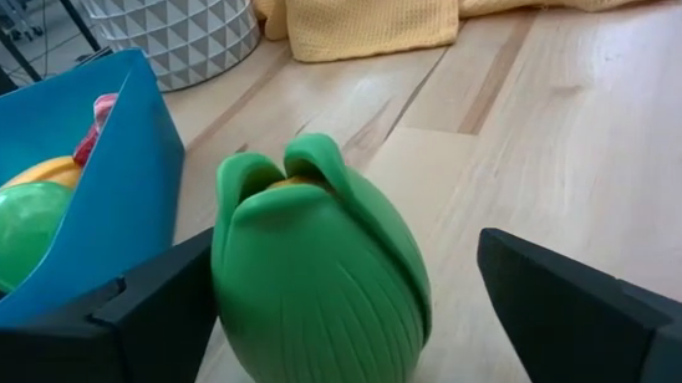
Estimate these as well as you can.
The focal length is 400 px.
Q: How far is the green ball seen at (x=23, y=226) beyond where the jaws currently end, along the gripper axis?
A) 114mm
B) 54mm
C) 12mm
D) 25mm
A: B
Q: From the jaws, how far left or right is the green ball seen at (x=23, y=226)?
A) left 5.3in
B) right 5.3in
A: A
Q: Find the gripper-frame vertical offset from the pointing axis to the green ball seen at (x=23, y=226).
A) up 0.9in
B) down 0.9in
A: B
